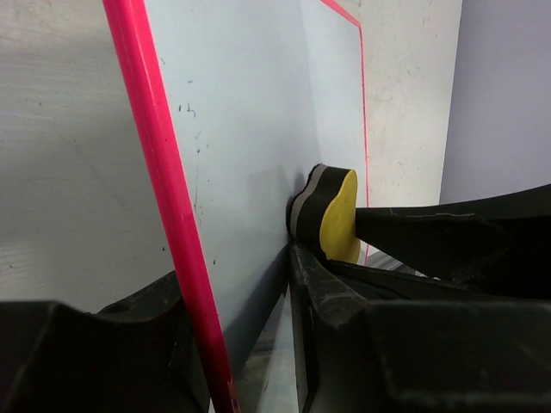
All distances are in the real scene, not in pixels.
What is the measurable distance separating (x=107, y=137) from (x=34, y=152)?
0.042m

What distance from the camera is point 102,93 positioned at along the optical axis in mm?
214

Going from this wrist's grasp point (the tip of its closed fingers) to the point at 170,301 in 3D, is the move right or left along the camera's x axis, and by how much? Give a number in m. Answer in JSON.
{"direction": "left", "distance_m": 0.018}

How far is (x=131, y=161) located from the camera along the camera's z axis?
235 millimetres

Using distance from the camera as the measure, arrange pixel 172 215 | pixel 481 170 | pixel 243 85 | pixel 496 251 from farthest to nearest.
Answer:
pixel 481 170 → pixel 496 251 → pixel 243 85 → pixel 172 215

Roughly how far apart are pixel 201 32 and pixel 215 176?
0.119ft

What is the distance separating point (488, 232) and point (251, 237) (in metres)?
0.099

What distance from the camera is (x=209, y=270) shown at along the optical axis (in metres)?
0.090

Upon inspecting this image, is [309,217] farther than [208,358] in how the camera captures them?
Yes

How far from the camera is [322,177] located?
0.521ft

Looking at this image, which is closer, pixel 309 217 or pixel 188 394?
pixel 188 394

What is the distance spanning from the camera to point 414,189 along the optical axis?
626mm

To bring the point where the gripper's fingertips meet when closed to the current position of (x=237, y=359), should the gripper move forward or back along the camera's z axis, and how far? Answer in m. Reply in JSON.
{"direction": "back", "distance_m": 0.041}

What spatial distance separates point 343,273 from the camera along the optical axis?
15.0cm

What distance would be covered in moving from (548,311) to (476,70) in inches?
32.99

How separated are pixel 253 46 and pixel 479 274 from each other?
142 millimetres

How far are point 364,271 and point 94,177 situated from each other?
0.583 ft

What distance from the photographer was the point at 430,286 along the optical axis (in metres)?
0.128

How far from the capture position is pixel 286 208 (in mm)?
142

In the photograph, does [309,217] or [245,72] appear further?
[309,217]

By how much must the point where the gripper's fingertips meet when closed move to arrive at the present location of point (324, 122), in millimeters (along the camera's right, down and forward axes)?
(35, -64, 33)

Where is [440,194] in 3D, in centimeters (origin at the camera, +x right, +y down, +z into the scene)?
(40.2, -3.7, 78.8)

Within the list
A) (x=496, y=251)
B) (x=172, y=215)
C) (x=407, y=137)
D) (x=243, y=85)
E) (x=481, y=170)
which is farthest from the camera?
(x=481, y=170)

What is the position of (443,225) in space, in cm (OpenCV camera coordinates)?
(7.7, 0.7, 14.8)

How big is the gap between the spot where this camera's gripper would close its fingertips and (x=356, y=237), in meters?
0.064

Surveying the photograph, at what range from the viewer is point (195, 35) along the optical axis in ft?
0.266

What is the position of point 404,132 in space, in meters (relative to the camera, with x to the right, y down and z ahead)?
(0.222, -0.128, 0.553)
